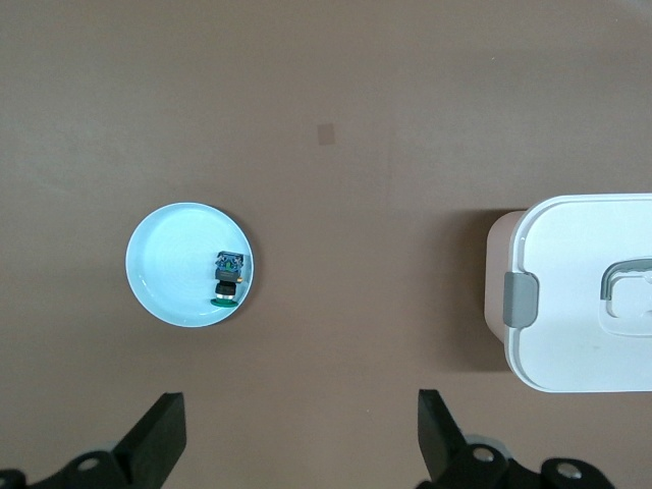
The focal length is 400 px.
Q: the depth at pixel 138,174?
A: 569 mm
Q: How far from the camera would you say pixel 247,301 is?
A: 596 mm
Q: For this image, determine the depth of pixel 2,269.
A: 580 mm
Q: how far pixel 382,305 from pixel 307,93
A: 330 mm
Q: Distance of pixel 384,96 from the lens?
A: 564 mm
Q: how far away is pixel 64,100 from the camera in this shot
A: 553 mm
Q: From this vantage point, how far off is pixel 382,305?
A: 601 mm
